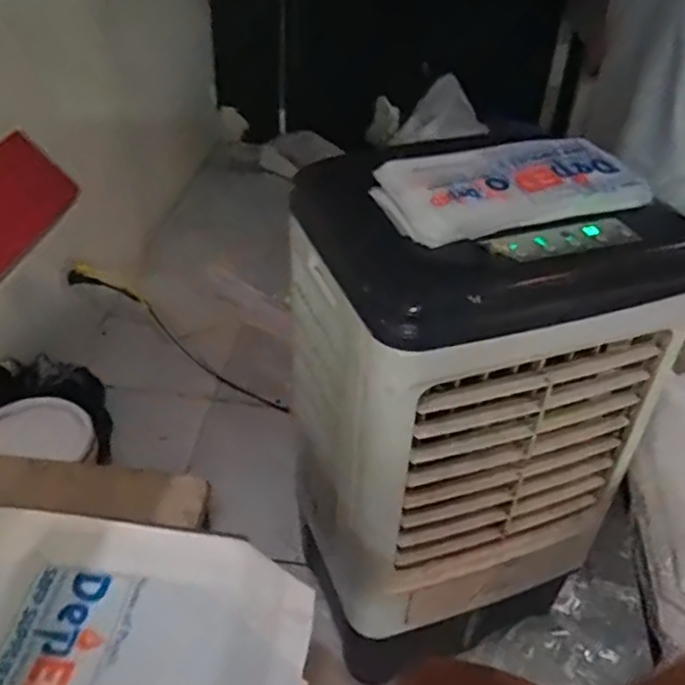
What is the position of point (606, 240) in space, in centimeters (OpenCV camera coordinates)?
(25.8, -10.0, 66.8)

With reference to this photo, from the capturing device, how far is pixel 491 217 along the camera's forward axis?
67.6 centimetres

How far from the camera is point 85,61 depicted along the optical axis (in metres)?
1.630

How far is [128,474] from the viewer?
33.37 inches

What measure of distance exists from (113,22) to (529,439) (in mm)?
1486

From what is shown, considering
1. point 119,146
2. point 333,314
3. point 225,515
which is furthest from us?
point 119,146

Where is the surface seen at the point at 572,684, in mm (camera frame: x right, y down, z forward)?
(317, 470, 938)

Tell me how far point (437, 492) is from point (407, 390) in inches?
7.69

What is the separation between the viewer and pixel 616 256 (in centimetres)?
67.8

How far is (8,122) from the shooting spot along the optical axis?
5.325ft

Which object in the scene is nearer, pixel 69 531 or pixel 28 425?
pixel 69 531

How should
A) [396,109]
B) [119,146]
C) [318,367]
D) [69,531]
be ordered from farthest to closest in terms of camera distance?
[396,109] → [119,146] → [318,367] → [69,531]

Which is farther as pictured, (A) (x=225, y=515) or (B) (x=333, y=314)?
(A) (x=225, y=515)

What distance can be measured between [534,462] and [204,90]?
186.6 cm

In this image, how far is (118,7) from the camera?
1.680 meters

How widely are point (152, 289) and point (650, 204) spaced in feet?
4.694

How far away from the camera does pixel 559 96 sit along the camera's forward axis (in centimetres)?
192.8

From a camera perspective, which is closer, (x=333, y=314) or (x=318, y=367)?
(x=333, y=314)

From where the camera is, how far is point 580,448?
2.751 feet

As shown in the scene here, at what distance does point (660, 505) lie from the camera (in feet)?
2.709

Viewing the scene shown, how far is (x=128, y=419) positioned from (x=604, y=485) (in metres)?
0.957

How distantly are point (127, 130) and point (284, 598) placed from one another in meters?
1.447

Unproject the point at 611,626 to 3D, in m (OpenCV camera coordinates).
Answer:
(0.461, 0.486, 1.168)
